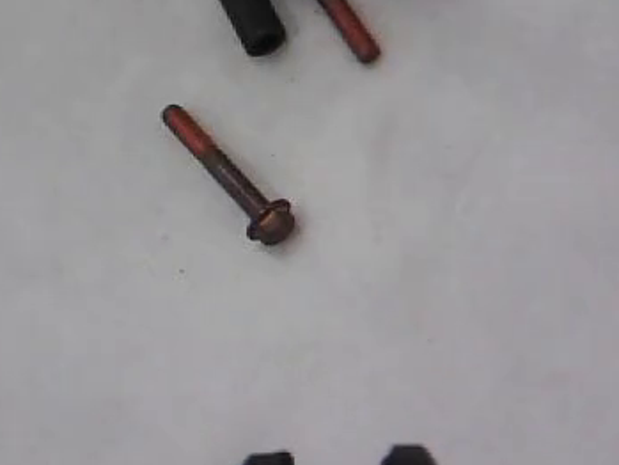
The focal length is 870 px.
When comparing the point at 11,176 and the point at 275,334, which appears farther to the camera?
the point at 11,176

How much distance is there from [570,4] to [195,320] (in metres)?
0.186

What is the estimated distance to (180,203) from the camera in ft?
1.149

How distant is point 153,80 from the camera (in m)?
0.363

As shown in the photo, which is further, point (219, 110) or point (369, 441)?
point (219, 110)

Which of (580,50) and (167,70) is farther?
(167,70)

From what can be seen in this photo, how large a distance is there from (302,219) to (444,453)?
0.335ft

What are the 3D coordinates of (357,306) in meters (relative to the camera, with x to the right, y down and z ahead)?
(0.018, 0.028, 0.327)

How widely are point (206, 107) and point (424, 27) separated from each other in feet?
0.303

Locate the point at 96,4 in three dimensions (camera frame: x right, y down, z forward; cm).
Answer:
(-9.0, -9.7, 37.5)

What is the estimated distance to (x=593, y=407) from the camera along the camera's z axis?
0.990 feet

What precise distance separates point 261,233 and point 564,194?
0.367 feet

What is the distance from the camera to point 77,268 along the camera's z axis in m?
0.355

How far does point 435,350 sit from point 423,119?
8.8 centimetres

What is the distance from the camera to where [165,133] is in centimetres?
35.7

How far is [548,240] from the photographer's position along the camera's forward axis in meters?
0.315

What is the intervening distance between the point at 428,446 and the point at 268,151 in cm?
12.8

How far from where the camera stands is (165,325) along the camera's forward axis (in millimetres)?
342

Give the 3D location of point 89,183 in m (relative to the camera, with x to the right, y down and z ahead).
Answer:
(-0.090, -0.020, 0.360)

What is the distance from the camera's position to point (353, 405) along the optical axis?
32.1 cm

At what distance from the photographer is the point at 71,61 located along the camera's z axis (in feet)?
1.222
